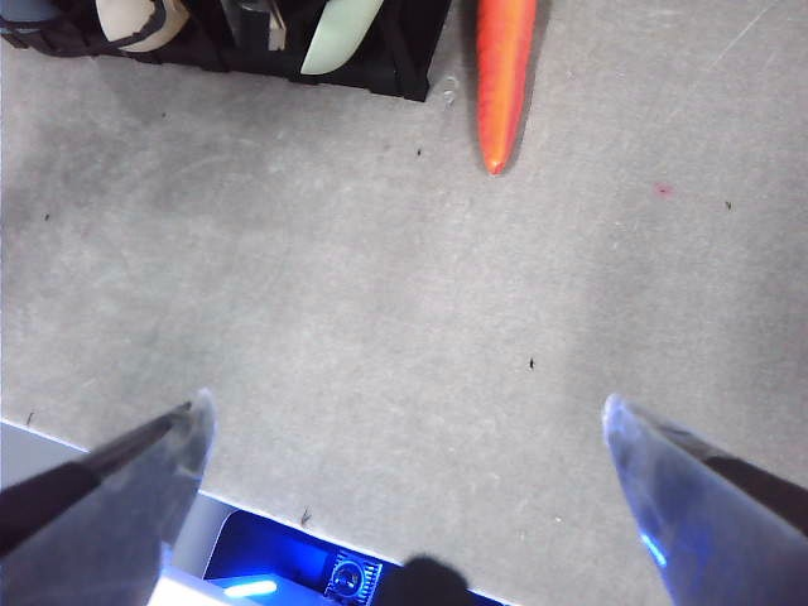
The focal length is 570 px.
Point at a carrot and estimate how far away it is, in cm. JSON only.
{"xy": [501, 77], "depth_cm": 36.6}
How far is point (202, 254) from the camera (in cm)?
40.3
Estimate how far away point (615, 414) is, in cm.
13.1
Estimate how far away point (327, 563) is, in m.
0.879
